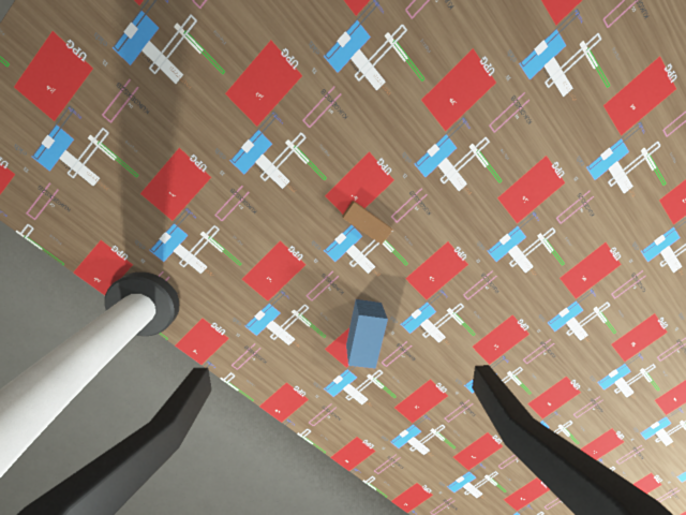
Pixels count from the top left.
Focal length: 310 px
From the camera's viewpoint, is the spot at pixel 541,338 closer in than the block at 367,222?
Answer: No
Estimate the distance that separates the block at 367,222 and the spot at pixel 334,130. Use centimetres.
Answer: Around 12.0 cm
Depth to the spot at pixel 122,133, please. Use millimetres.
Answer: Around 366 mm
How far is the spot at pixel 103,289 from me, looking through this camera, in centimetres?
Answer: Around 42.4 cm
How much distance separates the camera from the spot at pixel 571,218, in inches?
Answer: Around 16.9 in
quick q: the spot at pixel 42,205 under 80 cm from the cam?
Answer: Yes
